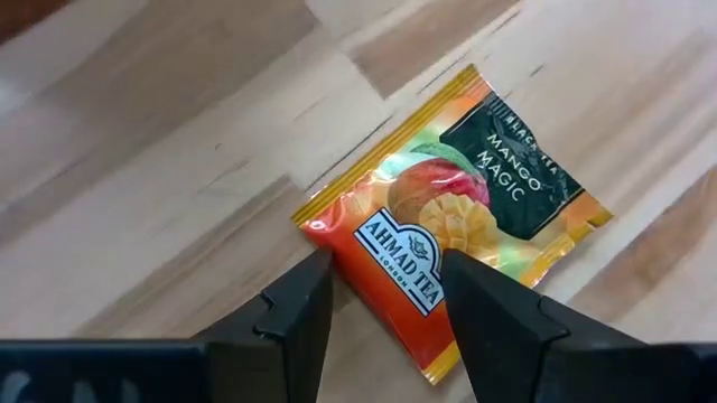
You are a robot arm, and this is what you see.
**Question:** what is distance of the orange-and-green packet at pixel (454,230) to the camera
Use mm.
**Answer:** 108 mm

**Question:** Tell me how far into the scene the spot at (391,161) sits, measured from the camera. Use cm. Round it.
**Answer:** 11 cm

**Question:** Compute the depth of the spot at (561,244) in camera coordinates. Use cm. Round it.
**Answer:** 11 cm

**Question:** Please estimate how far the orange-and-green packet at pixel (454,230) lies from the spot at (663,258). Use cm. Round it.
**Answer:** 7 cm

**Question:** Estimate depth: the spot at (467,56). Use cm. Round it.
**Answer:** 12 cm

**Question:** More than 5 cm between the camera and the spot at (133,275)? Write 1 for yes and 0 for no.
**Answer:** 1

